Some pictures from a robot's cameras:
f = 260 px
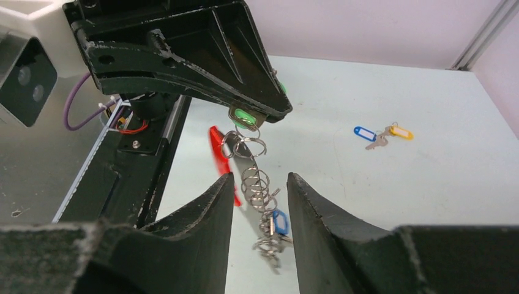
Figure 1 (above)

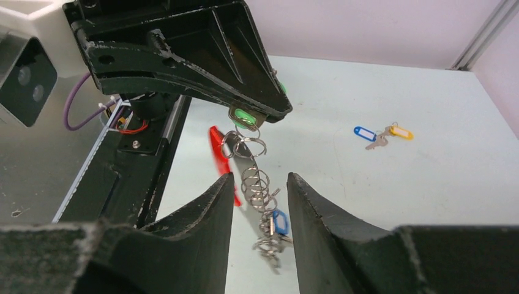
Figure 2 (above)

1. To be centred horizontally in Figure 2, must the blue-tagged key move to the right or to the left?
left
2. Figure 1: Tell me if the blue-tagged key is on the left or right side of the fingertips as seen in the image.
right
